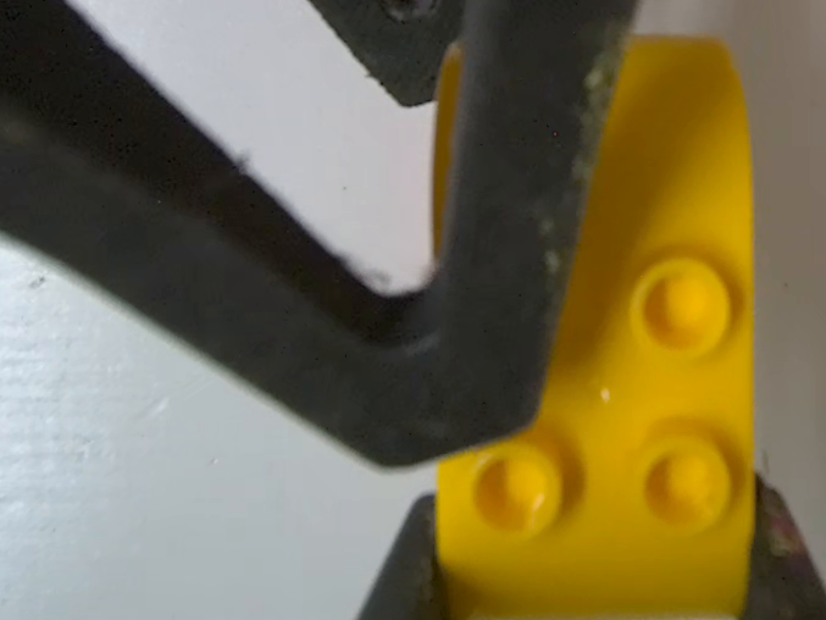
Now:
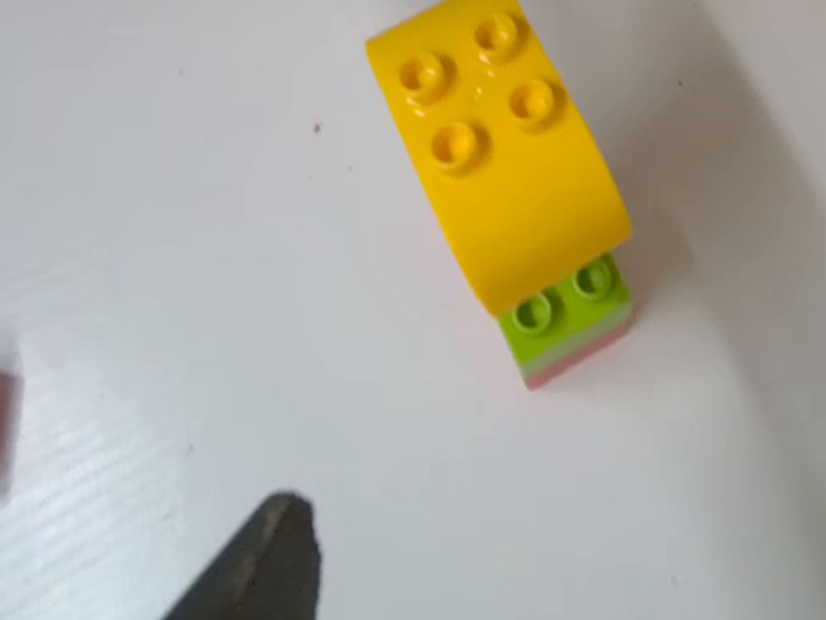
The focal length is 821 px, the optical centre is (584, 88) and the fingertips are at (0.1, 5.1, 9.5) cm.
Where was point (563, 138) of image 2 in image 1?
[702, 537]
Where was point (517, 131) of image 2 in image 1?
[637, 508]
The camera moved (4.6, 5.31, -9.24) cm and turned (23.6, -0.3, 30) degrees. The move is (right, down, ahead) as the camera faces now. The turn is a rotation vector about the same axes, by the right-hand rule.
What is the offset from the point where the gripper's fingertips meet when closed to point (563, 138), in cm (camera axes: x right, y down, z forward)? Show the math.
In image 1: (702, 537)
Lens distortion: small
Corrected for the turn = (702, 537) rotated by (-23.6, 0.3, -30) degrees = (1150, 929)
Disparity in y = 929 - 138 = 791 px
Pixels from centre = 929 - 88 = 841 px
Depth = (focal length · move down - pixels from centre · move ahead) / disparity = (821 · 5.31 - 841 · (-9.24)) / 791 = (4359.51 - (-7770.84)) / 791 = 12130.35 / 791 = 15.3 cm
Right of the camera = (x - centre x) · depth / focal length = (563 - 584) · 15.3 / 821 = -0.4 cm
Down from the camera = (y - centre y) · depth / focal length = (138 - 88) · 15.3 / 821 = 0.9 cm
Offset = (right, down, depth) - fingertips = (-0.4, 0.9, 15.3) - (0.1, 5.1, 9.5) = (-0.5, -4.2, 5.8) cm
Between the fingers? no
